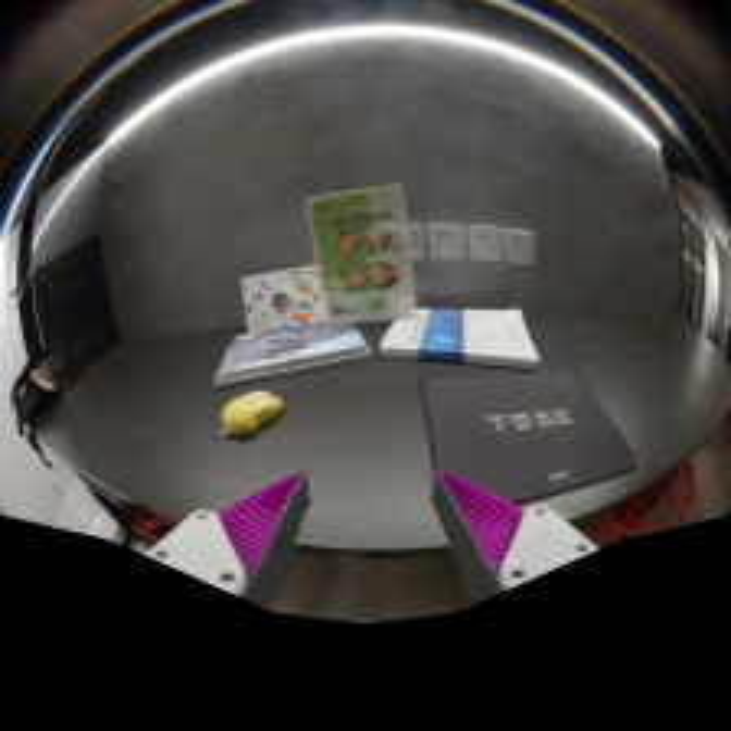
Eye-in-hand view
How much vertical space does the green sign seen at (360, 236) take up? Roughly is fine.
0.31 meters.

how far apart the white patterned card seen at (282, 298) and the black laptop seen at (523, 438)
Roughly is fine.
0.62 meters.

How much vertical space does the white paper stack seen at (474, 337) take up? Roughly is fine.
0.03 meters.

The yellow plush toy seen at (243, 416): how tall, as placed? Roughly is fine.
0.04 meters.

